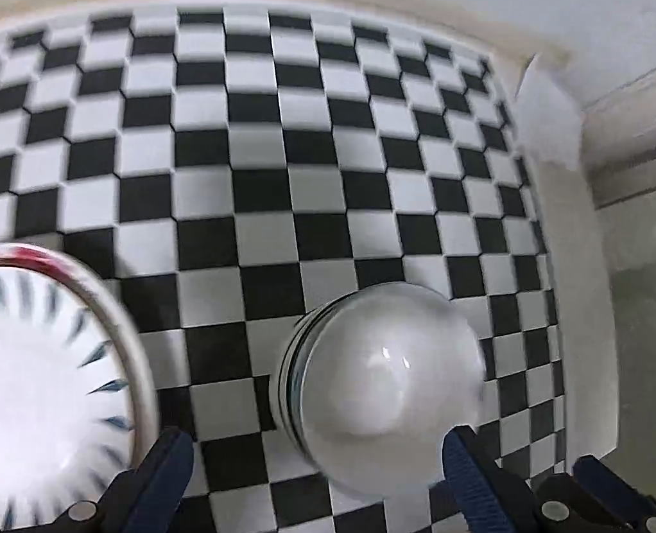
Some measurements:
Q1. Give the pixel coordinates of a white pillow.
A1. white pillow not found

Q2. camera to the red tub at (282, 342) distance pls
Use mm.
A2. can't see any red tub

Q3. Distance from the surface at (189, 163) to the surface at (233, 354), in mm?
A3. roughly 138 millimetres

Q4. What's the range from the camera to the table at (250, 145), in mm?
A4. roughly 280 millimetres

